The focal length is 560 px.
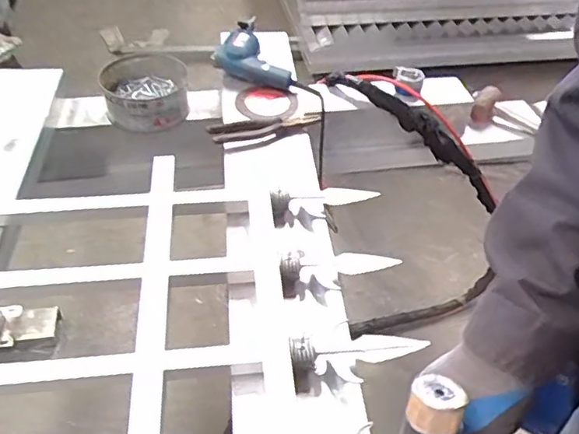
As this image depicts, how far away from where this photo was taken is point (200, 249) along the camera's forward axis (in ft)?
2.806

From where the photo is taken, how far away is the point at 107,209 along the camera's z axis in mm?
824

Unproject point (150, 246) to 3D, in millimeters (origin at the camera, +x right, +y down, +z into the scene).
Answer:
(-187, 39, 759)

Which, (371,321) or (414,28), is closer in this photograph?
(371,321)

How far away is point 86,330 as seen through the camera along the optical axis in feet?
4.892

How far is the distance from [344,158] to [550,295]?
861 mm

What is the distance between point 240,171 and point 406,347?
46.8 cm

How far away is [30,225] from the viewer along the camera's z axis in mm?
843

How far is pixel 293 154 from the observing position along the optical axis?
1027 millimetres

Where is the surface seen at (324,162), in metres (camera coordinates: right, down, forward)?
(0.075, -0.119, 1.219)

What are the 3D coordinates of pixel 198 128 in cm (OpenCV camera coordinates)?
(-18.0, -17.6, 112.3)

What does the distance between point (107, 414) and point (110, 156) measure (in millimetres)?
616

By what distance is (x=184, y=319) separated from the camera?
739 mm

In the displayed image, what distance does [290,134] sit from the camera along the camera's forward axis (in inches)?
39.59

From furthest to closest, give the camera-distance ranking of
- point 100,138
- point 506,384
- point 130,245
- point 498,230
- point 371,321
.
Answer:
point 371,321, point 100,138, point 130,245, point 498,230, point 506,384

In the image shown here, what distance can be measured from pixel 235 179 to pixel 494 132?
0.617 meters

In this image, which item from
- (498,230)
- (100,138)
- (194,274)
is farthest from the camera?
(100,138)

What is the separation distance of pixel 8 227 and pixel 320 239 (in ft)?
1.513

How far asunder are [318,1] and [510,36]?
86.1 cm

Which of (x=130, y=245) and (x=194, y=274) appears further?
(x=130, y=245)

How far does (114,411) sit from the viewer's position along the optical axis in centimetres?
132.2

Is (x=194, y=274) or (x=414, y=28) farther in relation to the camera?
(x=414, y=28)

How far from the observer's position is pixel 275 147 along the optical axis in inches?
39.66
